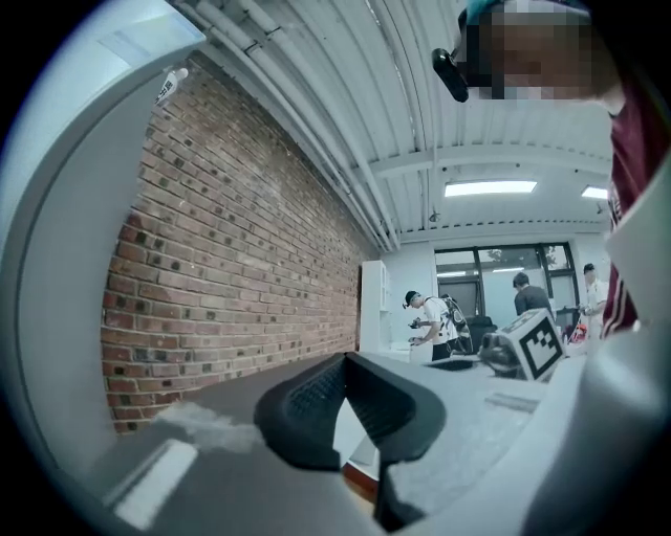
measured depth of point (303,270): 1143 millimetres
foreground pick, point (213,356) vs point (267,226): point (213,356)
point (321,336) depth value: 1270 millimetres
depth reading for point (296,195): 1102 millimetres
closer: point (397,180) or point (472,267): point (397,180)
